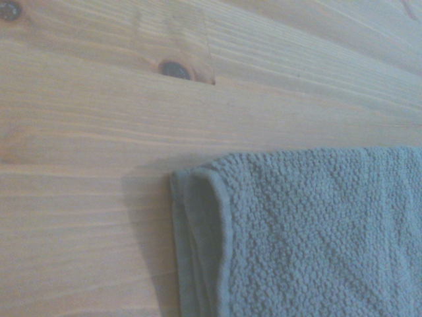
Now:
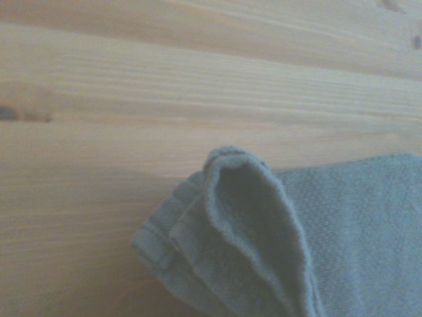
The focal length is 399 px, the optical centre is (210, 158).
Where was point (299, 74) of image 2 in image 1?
[370, 64]
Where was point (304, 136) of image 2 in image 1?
[383, 121]
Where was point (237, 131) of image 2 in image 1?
[341, 111]
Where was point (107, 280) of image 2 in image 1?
hidden
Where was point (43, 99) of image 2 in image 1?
[206, 60]
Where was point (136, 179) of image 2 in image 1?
[282, 149]
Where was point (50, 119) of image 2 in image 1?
[214, 81]
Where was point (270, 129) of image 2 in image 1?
[361, 112]
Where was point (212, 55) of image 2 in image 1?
[313, 37]
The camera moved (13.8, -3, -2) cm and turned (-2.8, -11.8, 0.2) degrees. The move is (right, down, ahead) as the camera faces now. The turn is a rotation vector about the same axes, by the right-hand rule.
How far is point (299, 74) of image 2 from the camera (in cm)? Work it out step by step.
In image 1: (370, 64)
Lens distortion: small
With the camera's turn undone = (370, 64) rotated by (2.8, 11.8, -0.2) degrees = (478, 30)
Disparity in x = 478 − 299 = 179 px
Pixels from centre = 478 − 210 = 268 px
Depth = (focal length × move right − pixels from centre × move ahead) ÷ disparity = (399 × 13.8 − 268 × (-2)) ÷ 179 = (5506.2 − (-536)) ÷ 179 = 6042.2 ÷ 179 = 33.8 cm
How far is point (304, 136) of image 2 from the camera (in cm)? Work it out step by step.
In image 1: (383, 121)
Lens distortion: small
With the camera's turn undone = (383, 121) rotated by (2.8, 11.8, -0.2) degrees = (493, 94)
Disparity in x = 493 − 304 = 189 px
Pixels from centre = 493 − 210 = 283 px
Depth = (focal length × move right − pixels from centre × move ahead) ÷ disparity = (399 × 13.8 − 283 × (-2)) ÷ 189 = (5506.2 − (-566)) ÷ 189 = 6072.2 ÷ 189 = 32.1 cm
